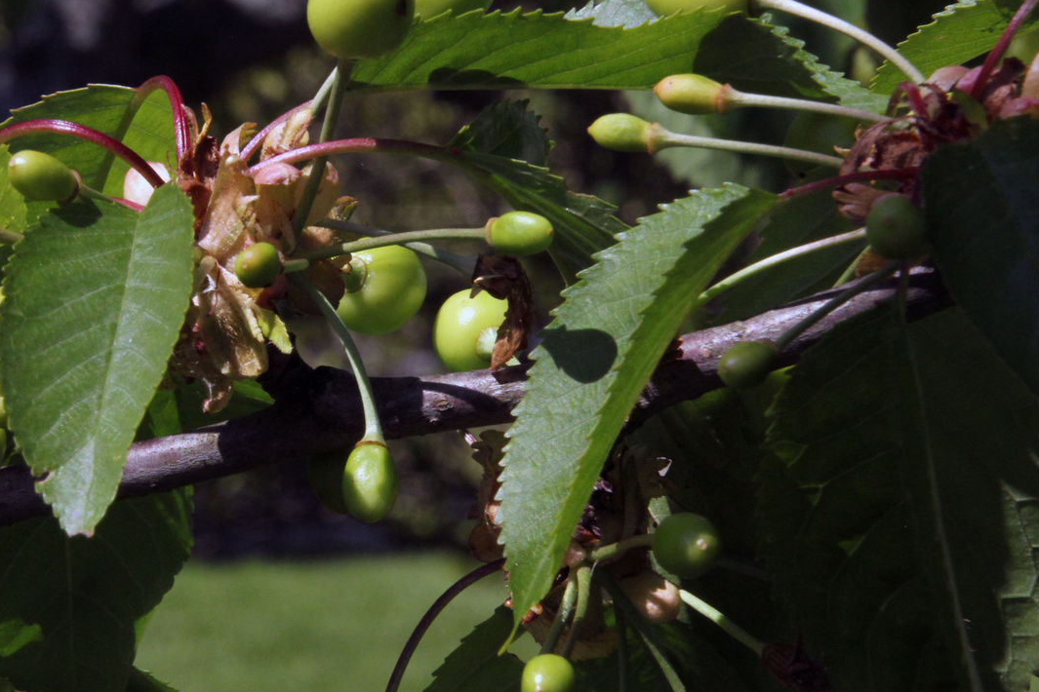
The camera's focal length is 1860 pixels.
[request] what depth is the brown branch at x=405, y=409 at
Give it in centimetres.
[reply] 19.9 cm.
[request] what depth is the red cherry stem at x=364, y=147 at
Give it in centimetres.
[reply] 19.6 cm.
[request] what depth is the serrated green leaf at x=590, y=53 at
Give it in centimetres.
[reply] 19.7 cm.
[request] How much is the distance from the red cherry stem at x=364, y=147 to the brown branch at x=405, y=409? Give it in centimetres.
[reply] 2.8 cm.
